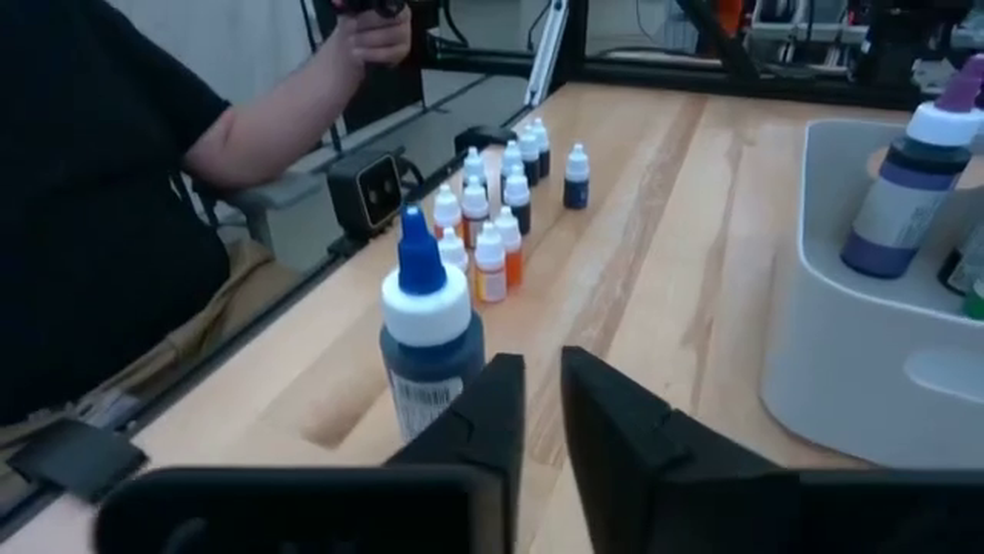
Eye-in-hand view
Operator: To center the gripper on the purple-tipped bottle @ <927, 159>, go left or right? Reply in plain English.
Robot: The answer is right.
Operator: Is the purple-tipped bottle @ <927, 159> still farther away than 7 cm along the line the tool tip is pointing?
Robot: yes
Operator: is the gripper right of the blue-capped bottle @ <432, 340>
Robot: yes
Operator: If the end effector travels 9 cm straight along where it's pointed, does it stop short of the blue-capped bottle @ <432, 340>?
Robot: no
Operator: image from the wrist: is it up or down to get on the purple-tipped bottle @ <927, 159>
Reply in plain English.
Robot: Move the hand up.
